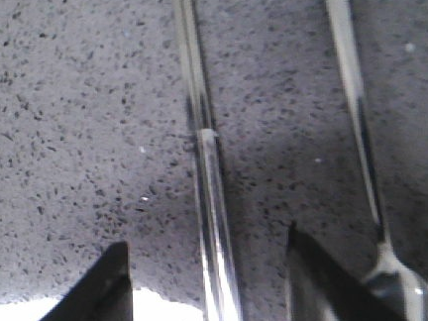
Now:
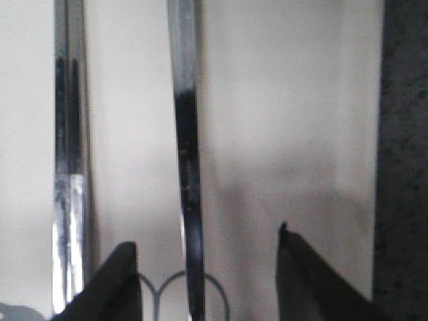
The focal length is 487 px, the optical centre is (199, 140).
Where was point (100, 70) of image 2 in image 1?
out of view
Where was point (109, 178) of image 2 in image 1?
out of view
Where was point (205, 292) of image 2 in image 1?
out of view
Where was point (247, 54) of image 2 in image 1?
out of view
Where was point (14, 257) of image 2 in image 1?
out of view
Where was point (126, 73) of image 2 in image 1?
out of view
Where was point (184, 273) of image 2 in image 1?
out of view
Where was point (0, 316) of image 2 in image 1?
out of view
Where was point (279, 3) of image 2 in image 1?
out of view
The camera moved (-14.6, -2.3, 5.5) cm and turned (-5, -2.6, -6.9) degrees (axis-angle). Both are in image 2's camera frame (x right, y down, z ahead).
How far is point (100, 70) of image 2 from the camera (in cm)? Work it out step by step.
Same point in image 1: out of view, so can't triangulate
Depth by eye ≈ 15.5 cm
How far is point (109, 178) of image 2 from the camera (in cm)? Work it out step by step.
Same point in image 1: out of view, so can't triangulate
Depth by eye ≈ 15.5 cm
